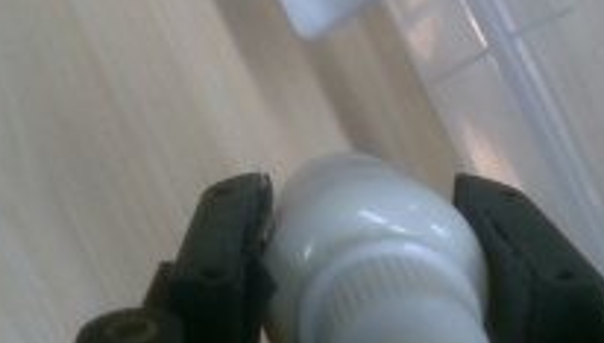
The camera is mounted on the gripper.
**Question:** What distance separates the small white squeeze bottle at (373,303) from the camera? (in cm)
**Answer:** The small white squeeze bottle at (373,303) sits about 7.2 cm away.

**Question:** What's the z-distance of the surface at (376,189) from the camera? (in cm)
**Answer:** 8.8 cm.

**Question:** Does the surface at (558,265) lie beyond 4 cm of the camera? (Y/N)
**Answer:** Y.

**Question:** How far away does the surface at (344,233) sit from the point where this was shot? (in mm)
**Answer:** 82 mm.

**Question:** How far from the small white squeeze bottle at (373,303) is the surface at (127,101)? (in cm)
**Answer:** They're about 18.7 cm apart.

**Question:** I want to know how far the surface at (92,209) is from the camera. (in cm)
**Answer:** I'd estimate 23.9 cm.

